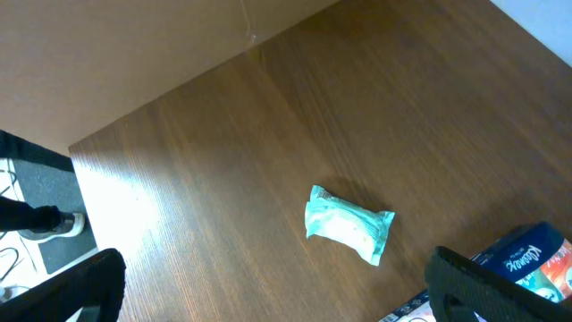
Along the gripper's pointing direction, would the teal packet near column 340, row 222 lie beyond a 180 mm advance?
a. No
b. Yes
b
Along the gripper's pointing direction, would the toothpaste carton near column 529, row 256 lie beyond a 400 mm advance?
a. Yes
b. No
b
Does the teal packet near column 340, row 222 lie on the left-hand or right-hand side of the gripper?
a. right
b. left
a
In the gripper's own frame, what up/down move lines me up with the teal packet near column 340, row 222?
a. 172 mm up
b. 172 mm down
b
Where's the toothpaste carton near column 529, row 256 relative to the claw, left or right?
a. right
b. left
a
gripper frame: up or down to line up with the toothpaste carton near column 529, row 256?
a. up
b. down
b
